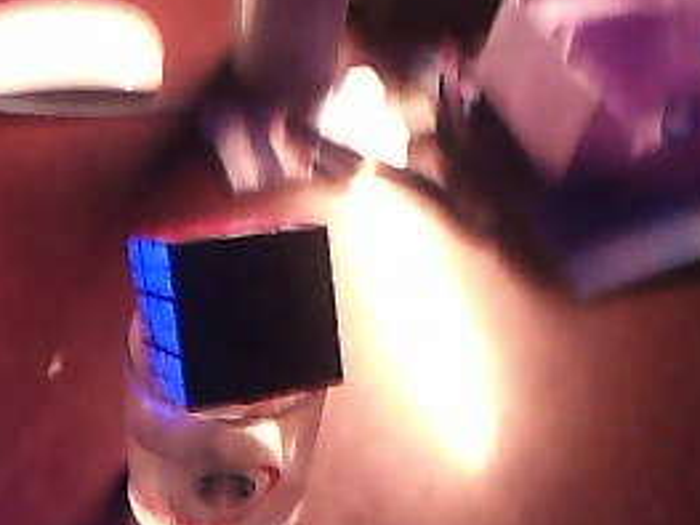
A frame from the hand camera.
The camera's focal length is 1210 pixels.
How far is point (139, 414) from where the picture was taken? Use a full sentence.
The picture puts point (139, 414) at a depth of 17.6 inches.
What's the spatial distance between point (286, 81) and point (637, 289)? Tell me briefly.
Straight-line distance, point (286, 81) to point (637, 289): 9.1 inches.
Which sits further from the lens, point (326, 1) or point (379, 401)? Use a full sentence.
For point (379, 401) versus point (326, 1), the deeper object is point (326, 1).
how far away is point (456, 467) from the camera in this shot
Use a full sentence.
Point (456, 467) is at a depth of 21.2 inches.
Give me the difference in range between point (286, 81) and point (432, 361), the first being farther. Use a full sentence.
Seen from the camera, point (286, 81) lies further off than point (432, 361) by about 4.7 inches.
